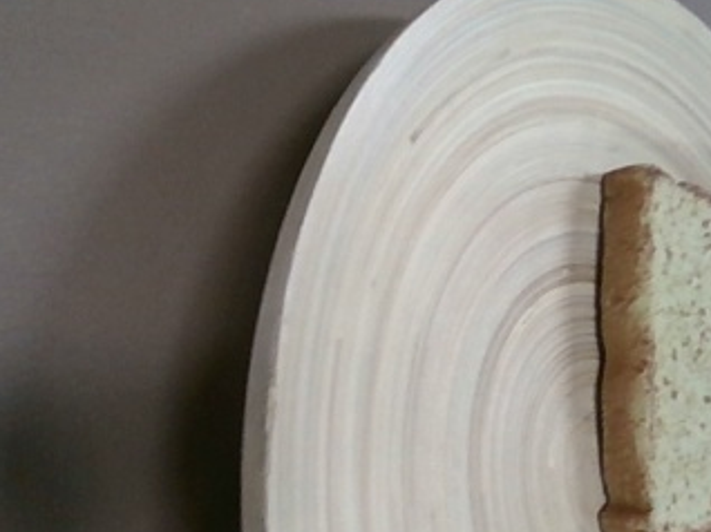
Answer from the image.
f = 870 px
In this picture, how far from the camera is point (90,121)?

Seen from the camera, point (90,121) lies at a depth of 18.6 cm.

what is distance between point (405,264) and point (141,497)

Point (405,264) and point (141,497) sit about 7.9 cm from each other.

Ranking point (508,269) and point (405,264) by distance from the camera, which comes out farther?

Of point (508,269) and point (405,264), the one farther from the camera is point (508,269).

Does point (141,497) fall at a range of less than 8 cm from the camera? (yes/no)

No.

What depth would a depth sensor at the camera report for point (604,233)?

The camera is separated from point (604,233) by 27.4 cm.

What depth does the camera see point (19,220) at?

Point (19,220) sits 17.2 cm from the camera.

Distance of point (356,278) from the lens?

The camera sees point (356,278) at a depth of 18.5 cm.

